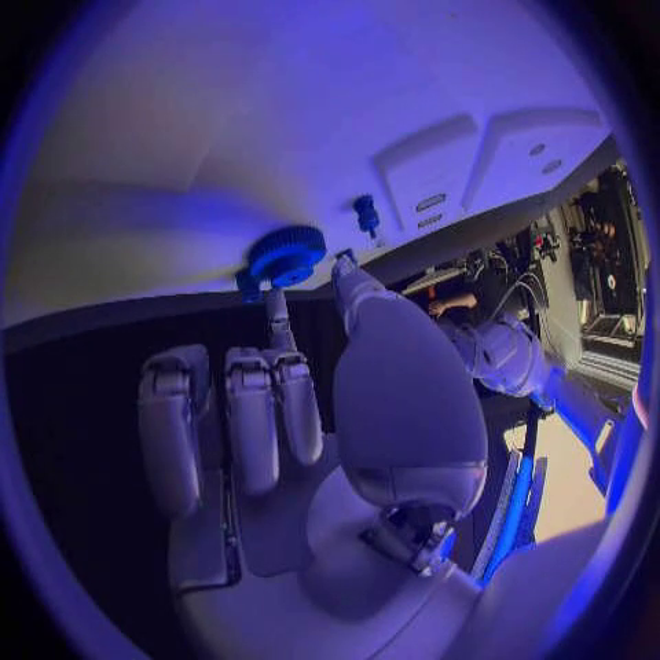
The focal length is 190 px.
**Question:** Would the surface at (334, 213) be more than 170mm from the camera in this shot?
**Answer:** no

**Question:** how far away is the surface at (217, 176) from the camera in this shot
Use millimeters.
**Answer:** approx. 53mm

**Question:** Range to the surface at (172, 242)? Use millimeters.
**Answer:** approx. 72mm

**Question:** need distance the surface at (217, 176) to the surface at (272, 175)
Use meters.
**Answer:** approx. 0.022m

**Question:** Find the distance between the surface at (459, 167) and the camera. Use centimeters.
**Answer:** approx. 7.1cm

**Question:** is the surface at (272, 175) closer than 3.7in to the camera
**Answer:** yes

